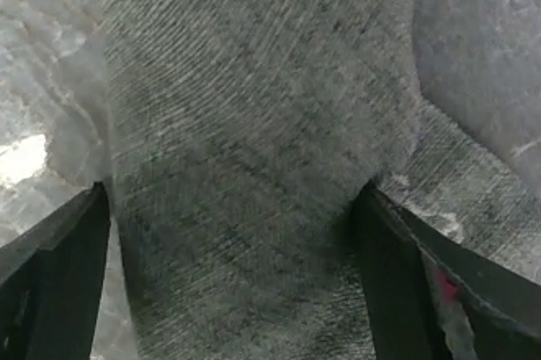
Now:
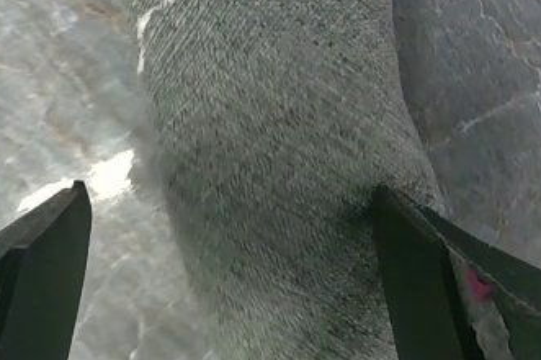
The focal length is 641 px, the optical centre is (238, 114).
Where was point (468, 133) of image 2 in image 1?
[520, 158]
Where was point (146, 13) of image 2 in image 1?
moved
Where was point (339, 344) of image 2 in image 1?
out of view
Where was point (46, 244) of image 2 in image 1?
on the gripper
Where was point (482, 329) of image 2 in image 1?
on the gripper
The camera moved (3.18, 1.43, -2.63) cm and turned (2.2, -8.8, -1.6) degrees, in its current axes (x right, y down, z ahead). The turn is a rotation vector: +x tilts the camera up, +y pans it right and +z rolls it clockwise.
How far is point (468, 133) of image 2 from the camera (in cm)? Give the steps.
In image 1: (520, 158)
Lens distortion: small
Corrected for the turn = (520, 158) rotated by (-2.2, 8.8, 1.6) degrees = (647, 198)
Shift in x = 647 - 468 = 179 px
Pixels from centre = 647 - 238 = 409 px
Depth = (focal length × move right - pixels from centre × move ahead) / shift = (641 × 3.18 - 409 × (-2.63)) / 179 = (2038.38 - (-1075.67)) / 179 = 3114.05 / 179 = 17.4 cm
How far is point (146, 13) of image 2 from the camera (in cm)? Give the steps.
In image 1: it moved, so can't triangulate
Estimated depth ≈ 14.5 cm
